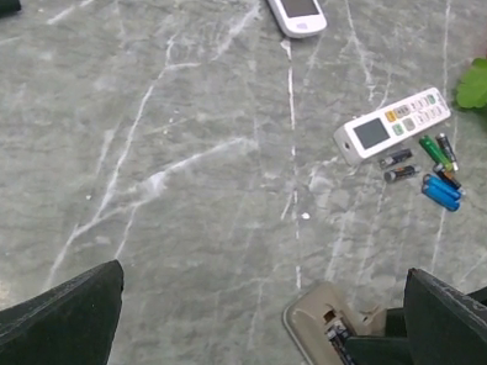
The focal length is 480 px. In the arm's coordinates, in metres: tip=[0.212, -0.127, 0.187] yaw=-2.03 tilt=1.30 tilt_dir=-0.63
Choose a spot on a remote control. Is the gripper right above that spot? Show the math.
Remote control: at (372, 133)
Where the gripper would land: (119, 338)
Offset right in the image: about 0.190 m
Offset up in the image: about 0.189 m
Image right, in the arm's axes = (cos(yaw), sin(yaw)) = (cos(-2.03), sin(-2.03)) = (-0.443, -0.896)
Image up, in the arm's axes = (-sin(yaw), cos(yaw)) = (0.896, -0.443)
Move = offset right * image right + offset up * image up = 0.190 * (-0.443, -0.896) + 0.189 * (0.896, -0.443) = (0.085, -0.254) m
New position = tip + move = (0.212, -0.127) + (0.085, -0.254) = (0.297, -0.381) m
Distance to move = sqrt(0.085^2 + (-0.254)^2) = 0.268 m
Lined up (within 0.02 m)? 0.268 >= 0.02, so no
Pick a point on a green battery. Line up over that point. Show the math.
Green battery: at (427, 142)
Where the gripper would land: (119, 338)
Offset right in the image: about 0.271 m
Offset up in the image: about 0.211 m
Image right, in the arm's axes = (cos(yaw), sin(yaw)) = (cos(-2.03), sin(-2.03)) = (-0.443, -0.896)
Image up, in the arm's axes = (-sin(yaw), cos(yaw)) = (0.896, -0.443)
Move = offset right * image right + offset up * image up = 0.271 * (-0.443, -0.896) + 0.211 * (0.896, -0.443) = (0.069, -0.336) m
New position = tip + move = (0.212, -0.127) + (0.069, -0.336) = (0.281, -0.463) m
Distance to move = sqrt(0.069^2 + (-0.336)^2) = 0.343 m
Already lined up (within 0.02 m)? 0.343 >= 0.02, so no
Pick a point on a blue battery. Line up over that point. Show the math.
Blue battery: at (435, 192)
Where the gripper would land: (119, 338)
Offset right in the image: about 0.276 m
Offset up in the image: about 0.157 m
Image right, in the arm's axes = (cos(yaw), sin(yaw)) = (cos(-2.03), sin(-2.03)) = (-0.443, -0.896)
Image up, in the arm's axes = (-sin(yaw), cos(yaw)) = (0.896, -0.443)
Move = offset right * image right + offset up * image up = 0.276 * (-0.443, -0.896) + 0.157 * (0.896, -0.443) = (0.018, -0.317) m
New position = tip + move = (0.212, -0.127) + (0.018, -0.317) = (0.230, -0.444) m
Distance to move = sqrt(0.018^2 + (-0.317)^2) = 0.318 m
Already lined up (within 0.02 m)? 0.318 >= 0.02, so no
